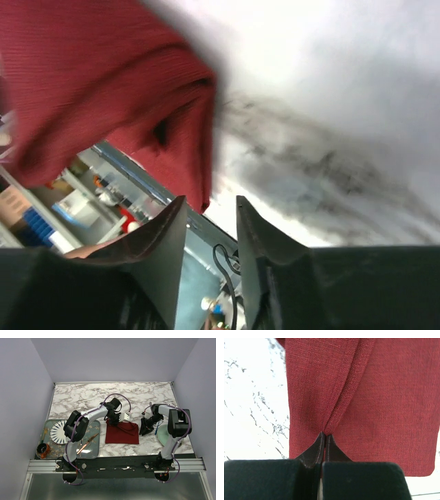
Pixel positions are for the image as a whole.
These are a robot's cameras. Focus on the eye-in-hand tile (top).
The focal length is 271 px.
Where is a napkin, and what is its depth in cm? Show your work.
Pixel: (103, 75)
Endpoints: (9, 106), (214, 106)
Span in the image = 214 - 9 = 205 px
Actual span ~ 6.9 cm
Distance from the camera = focal length * actual span / span in the image = 271 * 6.9 / 205 = 9.1 cm
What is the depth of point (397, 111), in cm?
6.2
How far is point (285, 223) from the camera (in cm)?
16.0
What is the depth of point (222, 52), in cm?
8.6
